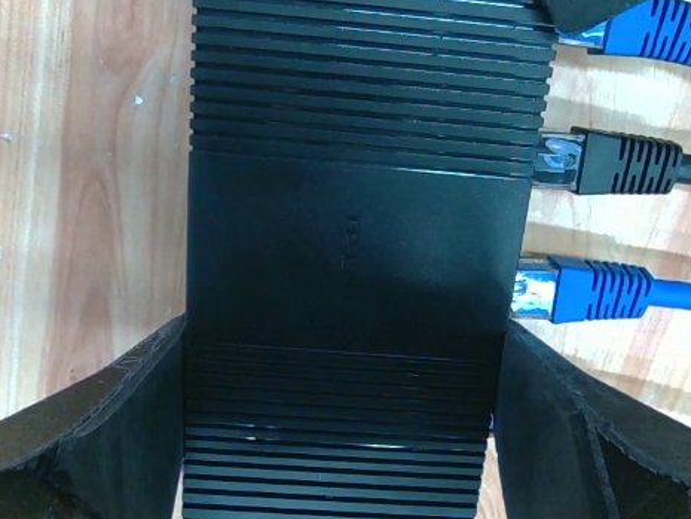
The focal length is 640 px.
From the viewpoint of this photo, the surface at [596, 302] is 13.9 cm away.
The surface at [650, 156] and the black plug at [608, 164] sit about 0.9 cm from each other.
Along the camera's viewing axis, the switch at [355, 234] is 12.4 cm out.
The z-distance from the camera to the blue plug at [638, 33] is 12.2 cm.
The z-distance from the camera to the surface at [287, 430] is 13.5 cm.
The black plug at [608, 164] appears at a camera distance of 13.1 cm.
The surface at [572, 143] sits 13.0 cm from the camera.
